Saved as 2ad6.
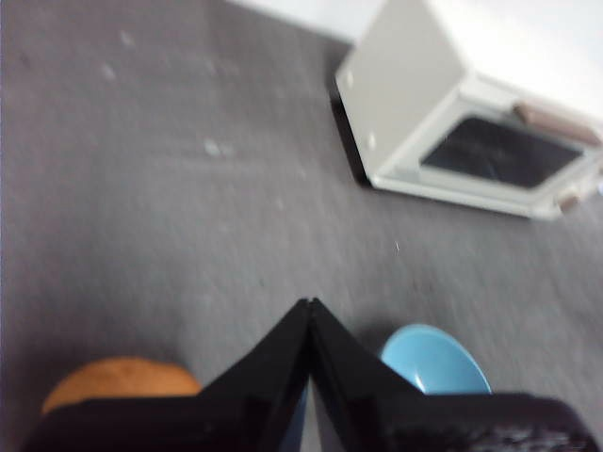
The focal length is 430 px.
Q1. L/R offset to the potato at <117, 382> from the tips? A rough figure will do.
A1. Should be 11 cm left.

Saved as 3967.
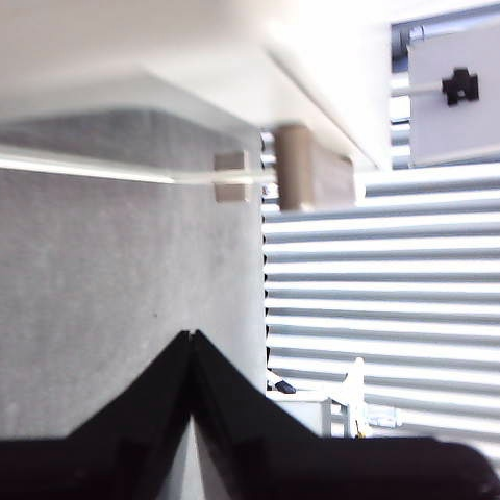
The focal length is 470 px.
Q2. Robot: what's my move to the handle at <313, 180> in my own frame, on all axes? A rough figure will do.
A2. 4 cm right, 4 cm up and 5 cm forward in the hand's frame.

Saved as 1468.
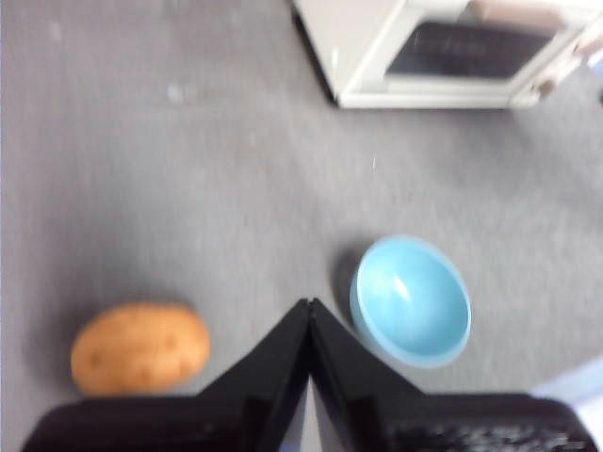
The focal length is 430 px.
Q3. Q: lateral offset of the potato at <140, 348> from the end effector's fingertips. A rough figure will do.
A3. Estimate: 12 cm left.

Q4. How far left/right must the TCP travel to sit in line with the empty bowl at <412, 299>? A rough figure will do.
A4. Around 11 cm right.

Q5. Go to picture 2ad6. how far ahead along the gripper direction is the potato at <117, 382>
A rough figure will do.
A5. The potato at <117, 382> is 10 cm ahead.

